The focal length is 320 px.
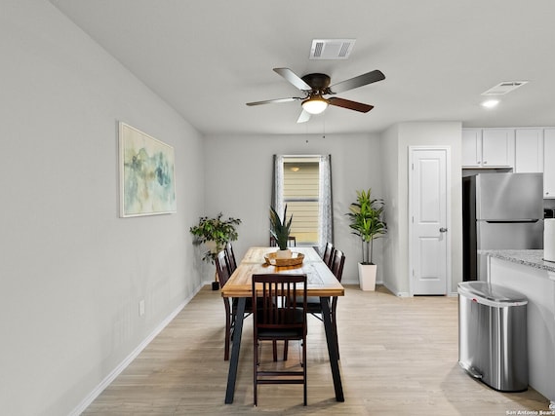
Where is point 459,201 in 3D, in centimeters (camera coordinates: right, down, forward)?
(269, -10, 475)

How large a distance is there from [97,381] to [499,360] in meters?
2.96

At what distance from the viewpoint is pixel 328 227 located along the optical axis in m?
5.53

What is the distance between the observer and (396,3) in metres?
1.94

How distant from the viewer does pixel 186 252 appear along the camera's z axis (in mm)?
4698

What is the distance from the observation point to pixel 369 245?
5.56 meters

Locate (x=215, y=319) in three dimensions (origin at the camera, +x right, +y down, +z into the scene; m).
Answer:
(-0.76, 1.35, 3.91)

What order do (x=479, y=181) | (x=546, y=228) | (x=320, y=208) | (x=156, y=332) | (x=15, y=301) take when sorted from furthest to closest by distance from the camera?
(x=320, y=208)
(x=479, y=181)
(x=156, y=332)
(x=546, y=228)
(x=15, y=301)

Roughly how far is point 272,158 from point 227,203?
111 cm

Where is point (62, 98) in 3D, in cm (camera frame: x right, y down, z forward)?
(-134, -68, 202)

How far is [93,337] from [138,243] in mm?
969

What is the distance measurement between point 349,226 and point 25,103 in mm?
4564

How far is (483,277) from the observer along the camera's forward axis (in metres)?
4.41

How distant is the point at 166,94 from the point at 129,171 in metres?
1.15

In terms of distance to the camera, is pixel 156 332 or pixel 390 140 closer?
pixel 156 332

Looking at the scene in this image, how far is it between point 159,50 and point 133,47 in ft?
0.62

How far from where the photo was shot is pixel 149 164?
10.7 ft

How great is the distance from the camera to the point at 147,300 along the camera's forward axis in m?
3.26

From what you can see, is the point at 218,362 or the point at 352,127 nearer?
the point at 218,362

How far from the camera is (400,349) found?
122 inches

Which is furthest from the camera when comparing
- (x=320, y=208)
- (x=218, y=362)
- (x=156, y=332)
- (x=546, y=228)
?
(x=320, y=208)

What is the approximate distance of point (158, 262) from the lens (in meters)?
3.58

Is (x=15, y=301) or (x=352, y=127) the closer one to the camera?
(x=15, y=301)
